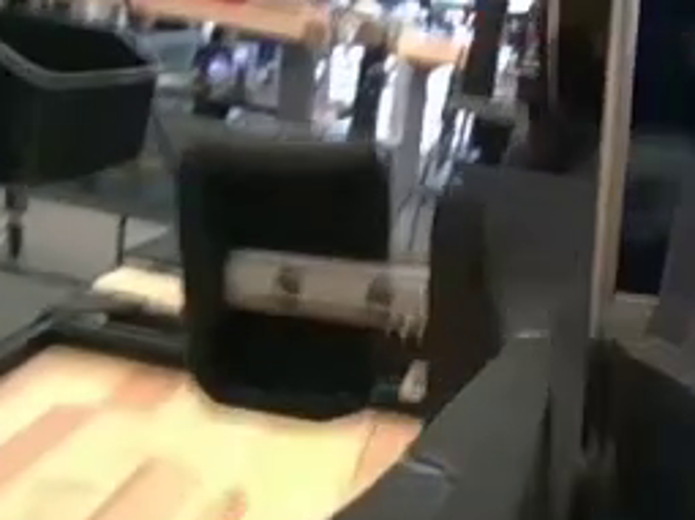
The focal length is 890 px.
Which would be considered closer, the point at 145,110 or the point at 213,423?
the point at 145,110

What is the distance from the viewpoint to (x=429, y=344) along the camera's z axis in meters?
0.162

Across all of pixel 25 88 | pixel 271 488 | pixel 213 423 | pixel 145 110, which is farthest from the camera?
pixel 213 423

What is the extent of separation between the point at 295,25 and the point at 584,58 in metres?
2.031

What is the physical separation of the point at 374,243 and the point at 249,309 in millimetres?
31

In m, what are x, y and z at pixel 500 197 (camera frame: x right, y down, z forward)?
(0.028, -0.011, 0.160)

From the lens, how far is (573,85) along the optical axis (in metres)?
0.180

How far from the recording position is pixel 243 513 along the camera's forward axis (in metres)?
0.569

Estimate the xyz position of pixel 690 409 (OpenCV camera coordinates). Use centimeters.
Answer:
(3.1, 1.4, 7.5)

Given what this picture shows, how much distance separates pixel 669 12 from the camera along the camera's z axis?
164 mm

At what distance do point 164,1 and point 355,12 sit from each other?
51.0cm

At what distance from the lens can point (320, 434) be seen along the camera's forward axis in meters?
0.666

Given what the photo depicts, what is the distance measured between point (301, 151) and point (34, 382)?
575 millimetres

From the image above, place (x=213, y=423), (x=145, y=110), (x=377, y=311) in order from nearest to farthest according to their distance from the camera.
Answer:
(x=377, y=311) < (x=145, y=110) < (x=213, y=423)

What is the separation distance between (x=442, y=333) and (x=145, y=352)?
2.036ft

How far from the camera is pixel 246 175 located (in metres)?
0.188

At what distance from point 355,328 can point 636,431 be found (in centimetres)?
10.7

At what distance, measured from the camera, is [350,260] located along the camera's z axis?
0.194m

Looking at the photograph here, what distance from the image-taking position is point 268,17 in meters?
2.129

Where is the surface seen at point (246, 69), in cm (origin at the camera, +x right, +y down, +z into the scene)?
(-26.9, -53.4, 254.3)

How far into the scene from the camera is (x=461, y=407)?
3.28 inches

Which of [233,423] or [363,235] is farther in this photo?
[233,423]

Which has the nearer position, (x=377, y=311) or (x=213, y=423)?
(x=377, y=311)
